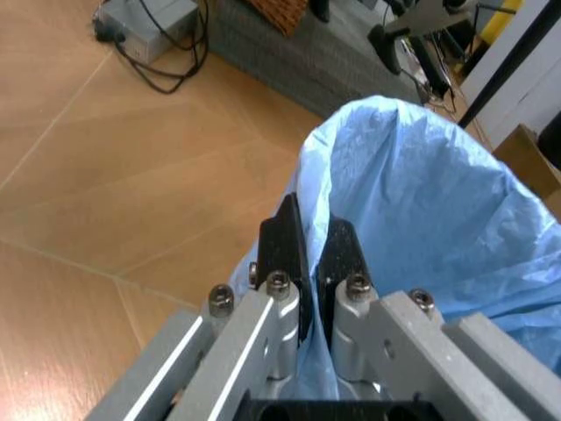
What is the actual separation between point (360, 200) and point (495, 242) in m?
0.093

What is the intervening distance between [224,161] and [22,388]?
1.421 ft

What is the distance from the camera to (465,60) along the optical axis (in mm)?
1755

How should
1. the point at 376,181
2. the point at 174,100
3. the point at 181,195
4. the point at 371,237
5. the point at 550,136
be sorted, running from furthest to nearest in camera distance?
the point at 550,136 > the point at 174,100 > the point at 181,195 > the point at 371,237 > the point at 376,181

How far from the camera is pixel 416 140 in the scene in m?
0.170

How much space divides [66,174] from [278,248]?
20.90 inches

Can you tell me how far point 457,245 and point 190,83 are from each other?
68.3 cm

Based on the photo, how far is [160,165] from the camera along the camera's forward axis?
0.566m

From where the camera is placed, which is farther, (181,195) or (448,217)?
(181,195)

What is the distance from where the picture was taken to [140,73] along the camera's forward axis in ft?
2.124

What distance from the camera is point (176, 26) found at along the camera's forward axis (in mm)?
747

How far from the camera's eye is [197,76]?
0.747m

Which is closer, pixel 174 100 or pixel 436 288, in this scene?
pixel 436 288

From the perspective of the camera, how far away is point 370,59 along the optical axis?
1.025 m

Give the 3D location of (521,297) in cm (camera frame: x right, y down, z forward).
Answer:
(15.6, 4.2, 17.9)

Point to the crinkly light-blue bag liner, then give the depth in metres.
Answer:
(421,210), 0.194 metres

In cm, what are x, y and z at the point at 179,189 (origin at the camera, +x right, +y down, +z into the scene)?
(-19.5, -3.2, 55.7)

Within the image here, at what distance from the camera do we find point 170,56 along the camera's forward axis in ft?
2.404
